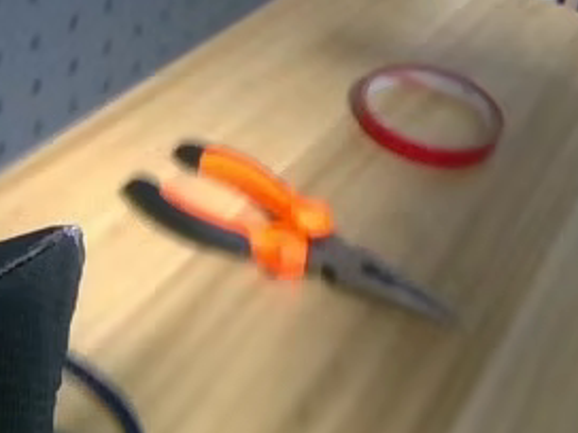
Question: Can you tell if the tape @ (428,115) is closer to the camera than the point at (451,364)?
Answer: no

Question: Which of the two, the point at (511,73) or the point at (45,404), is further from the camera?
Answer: the point at (511,73)

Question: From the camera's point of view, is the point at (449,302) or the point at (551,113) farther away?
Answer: the point at (551,113)

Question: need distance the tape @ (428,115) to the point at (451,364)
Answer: 18.3 cm

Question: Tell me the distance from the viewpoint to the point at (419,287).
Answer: 38.3 cm

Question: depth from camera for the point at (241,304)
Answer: 37.3 cm

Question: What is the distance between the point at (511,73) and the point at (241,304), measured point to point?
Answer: 28.6 cm

